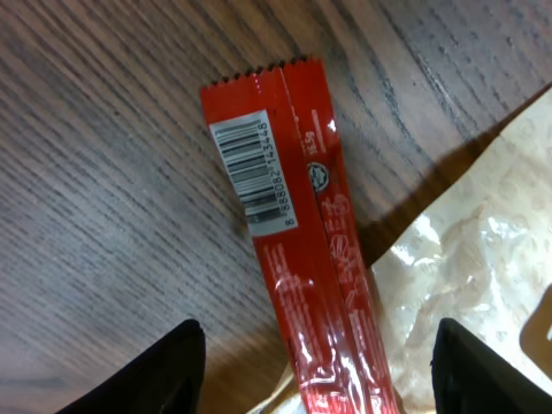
Q: If I'm looking through this camera, how far away is the spot at (91, 214)? Give it in mm. Leave out the unit.
A: 118
Q: The spot at (487, 278) or the spot at (5, 313): which one is farther away from the camera?
A: spot at (5, 313)
Q: Guess how far the spot at (202, 220) is from the lens. Give it in mm. Leave out the unit.
A: 118
Q: What's the z-distance of the spot at (355, 255) from the camera? Give it in mm. Leave out the unit.
A: 103
Q: Where along the depth axis is the spot at (170, 251), counting from the camera? Give it in mm. Leave out the unit.
A: 122
Q: Report the depth value at the spot at (44, 145). Give it in mm. Leave out the unit.
A: 110
